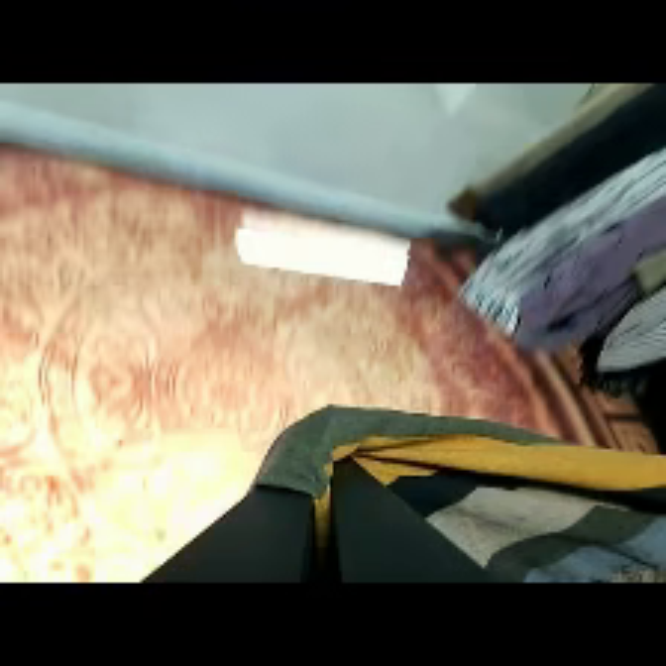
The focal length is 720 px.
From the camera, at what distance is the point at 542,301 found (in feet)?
3.630

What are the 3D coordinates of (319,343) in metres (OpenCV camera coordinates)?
(0.012, -0.002, 0.947)

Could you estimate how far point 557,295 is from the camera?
1088mm

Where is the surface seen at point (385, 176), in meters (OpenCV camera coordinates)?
(0.137, -0.311, 1.317)

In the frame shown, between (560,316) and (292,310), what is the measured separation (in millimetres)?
444

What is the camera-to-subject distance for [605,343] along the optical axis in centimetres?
111.7

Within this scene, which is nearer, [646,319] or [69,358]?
[69,358]

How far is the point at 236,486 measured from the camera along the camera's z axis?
2.507 ft

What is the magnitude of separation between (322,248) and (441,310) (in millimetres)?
213

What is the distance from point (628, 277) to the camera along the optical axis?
3.469ft

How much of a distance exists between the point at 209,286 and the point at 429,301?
374 millimetres

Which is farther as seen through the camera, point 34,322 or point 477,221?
point 477,221

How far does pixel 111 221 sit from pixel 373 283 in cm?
39.1

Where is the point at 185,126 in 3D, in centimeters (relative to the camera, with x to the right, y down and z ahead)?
(-19.4, -34.1, 111.0)

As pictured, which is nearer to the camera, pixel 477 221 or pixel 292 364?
pixel 292 364

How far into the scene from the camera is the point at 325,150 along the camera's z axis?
1243 mm

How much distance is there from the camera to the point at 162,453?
2.445ft

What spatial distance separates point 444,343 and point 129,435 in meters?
0.519

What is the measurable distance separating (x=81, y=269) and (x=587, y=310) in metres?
0.749

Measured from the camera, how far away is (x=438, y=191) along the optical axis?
1.380m

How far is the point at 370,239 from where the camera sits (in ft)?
3.756
